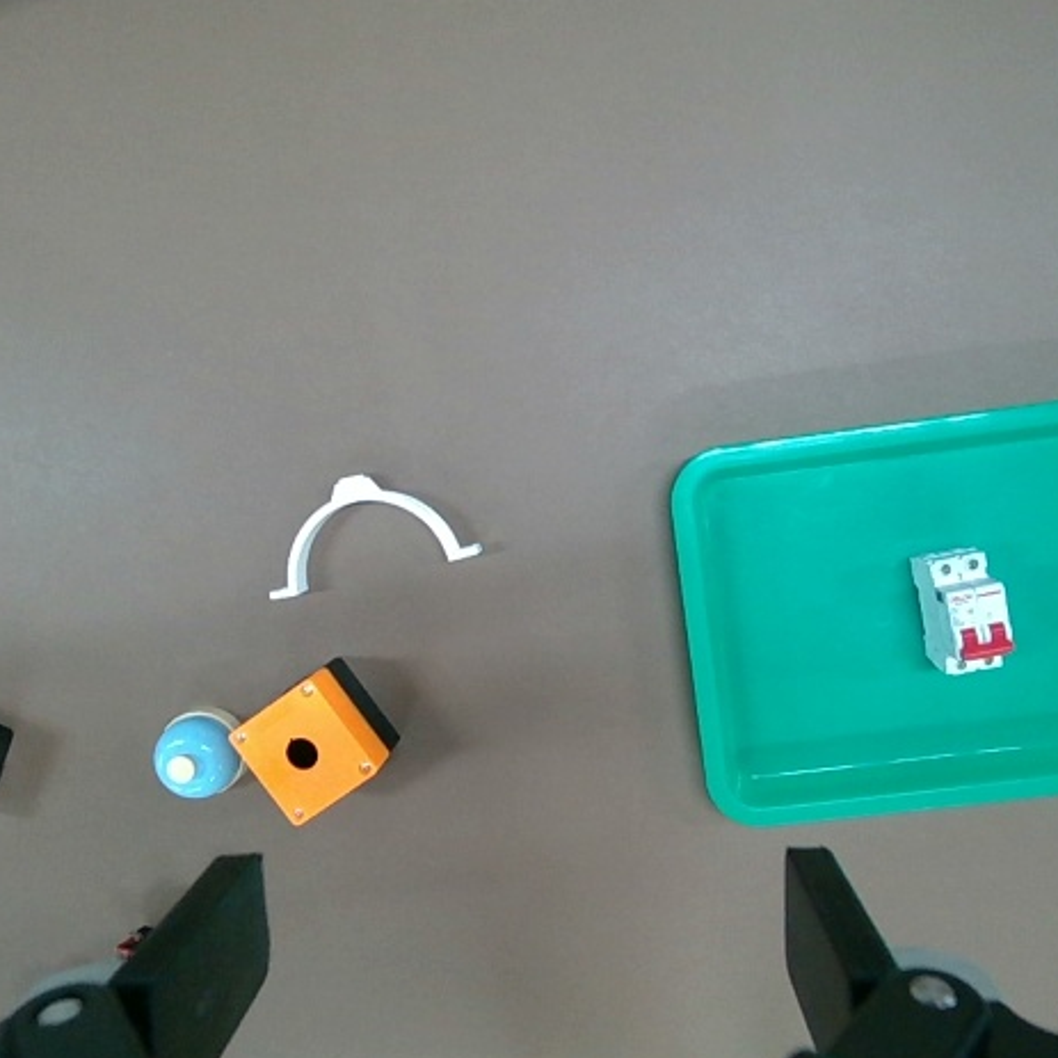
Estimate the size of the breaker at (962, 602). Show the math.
Actual size ~ 7.6 cm
Opposite edges: (953, 552), (975, 671)
Size in pixels = sqrt((975 - 953)**2 + (671 - 552)**2) = 121 px
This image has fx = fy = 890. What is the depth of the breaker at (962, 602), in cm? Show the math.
Distance from the camera = focal length * actual size / size in pixels = 890 * 7.6 / 121 = 55.9 cm
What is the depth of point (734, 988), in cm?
65.4
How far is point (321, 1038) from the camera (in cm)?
68.0
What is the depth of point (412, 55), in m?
0.580
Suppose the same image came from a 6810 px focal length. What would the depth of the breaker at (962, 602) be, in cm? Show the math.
Distance from the camera = focal length * actual size / size in pixels = 6810 * 7.6 / 121 = 427.7 cm
